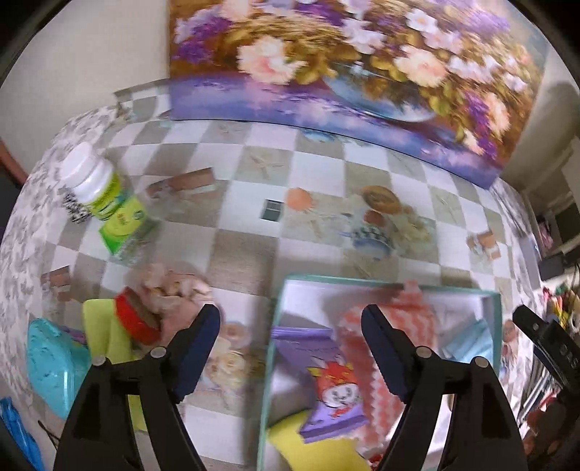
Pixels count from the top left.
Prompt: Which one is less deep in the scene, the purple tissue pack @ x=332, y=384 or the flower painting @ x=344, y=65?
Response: The purple tissue pack.

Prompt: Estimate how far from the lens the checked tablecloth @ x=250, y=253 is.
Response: 21.7 centimeters.

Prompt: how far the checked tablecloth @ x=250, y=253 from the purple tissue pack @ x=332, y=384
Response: 14.1 centimeters.

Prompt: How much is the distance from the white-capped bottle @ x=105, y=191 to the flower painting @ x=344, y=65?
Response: 31.9 centimeters.

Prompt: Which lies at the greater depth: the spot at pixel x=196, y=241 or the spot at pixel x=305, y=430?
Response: The spot at pixel x=196, y=241.

